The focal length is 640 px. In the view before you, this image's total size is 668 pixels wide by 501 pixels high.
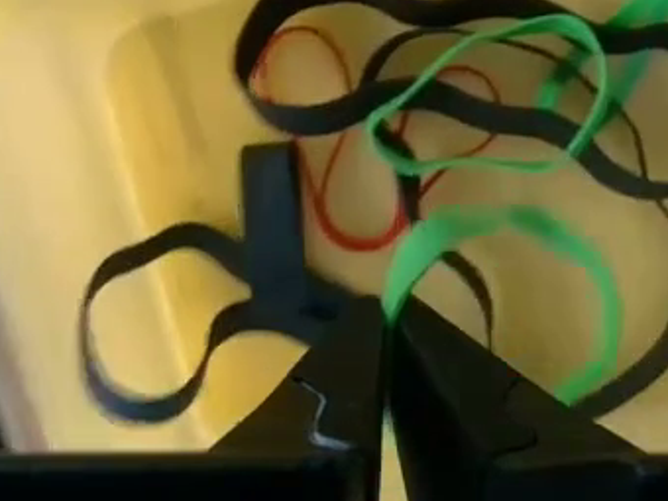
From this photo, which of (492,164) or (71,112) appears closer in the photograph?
(492,164)

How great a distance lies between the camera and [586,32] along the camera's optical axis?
0.179 m

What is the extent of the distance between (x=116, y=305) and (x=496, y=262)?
0.140 metres

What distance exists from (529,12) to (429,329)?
13.3 centimetres

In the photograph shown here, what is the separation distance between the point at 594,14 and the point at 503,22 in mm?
27

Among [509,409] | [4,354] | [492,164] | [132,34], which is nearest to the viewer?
[509,409]

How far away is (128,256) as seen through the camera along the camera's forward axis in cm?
21.9

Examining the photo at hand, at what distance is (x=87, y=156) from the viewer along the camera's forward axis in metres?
0.238

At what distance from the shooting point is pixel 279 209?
210mm

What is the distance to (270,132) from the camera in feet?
0.732

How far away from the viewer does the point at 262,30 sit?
0.655 feet

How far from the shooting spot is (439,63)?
190 mm

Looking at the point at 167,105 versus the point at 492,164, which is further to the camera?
the point at 167,105

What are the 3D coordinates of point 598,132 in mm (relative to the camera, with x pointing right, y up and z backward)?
(81, 36, -192)

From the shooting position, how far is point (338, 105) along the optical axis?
195mm

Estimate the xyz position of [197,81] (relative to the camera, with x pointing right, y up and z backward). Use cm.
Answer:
(-4.9, 6.1, -22.6)

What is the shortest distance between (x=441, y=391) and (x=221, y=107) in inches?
6.90
